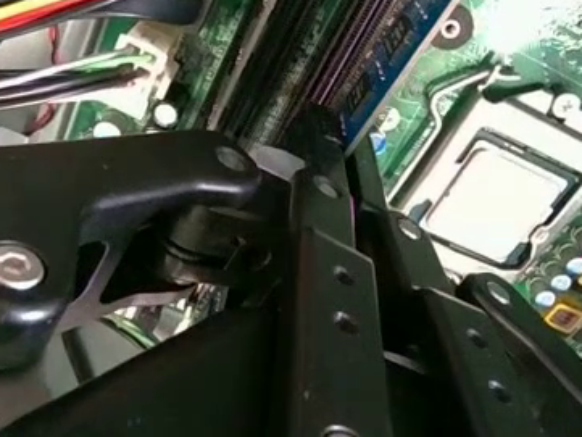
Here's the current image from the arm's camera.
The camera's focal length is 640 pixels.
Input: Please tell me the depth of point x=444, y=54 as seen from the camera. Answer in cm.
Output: 16.6
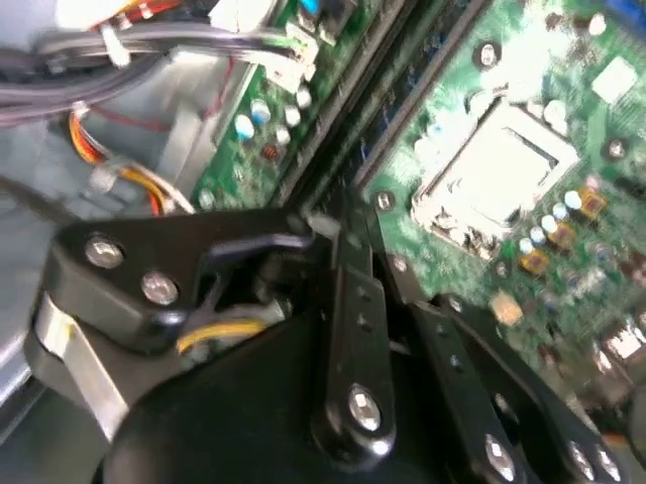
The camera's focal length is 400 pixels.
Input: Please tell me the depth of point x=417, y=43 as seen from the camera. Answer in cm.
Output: 15.6
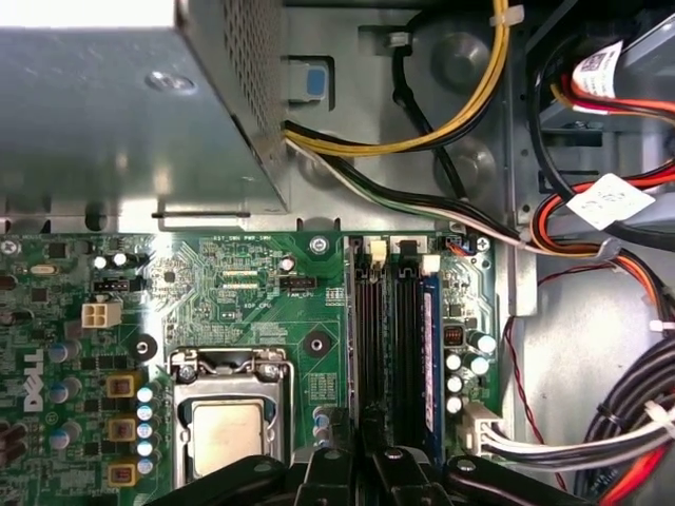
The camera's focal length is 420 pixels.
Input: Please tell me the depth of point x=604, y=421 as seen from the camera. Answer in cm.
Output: 14.3
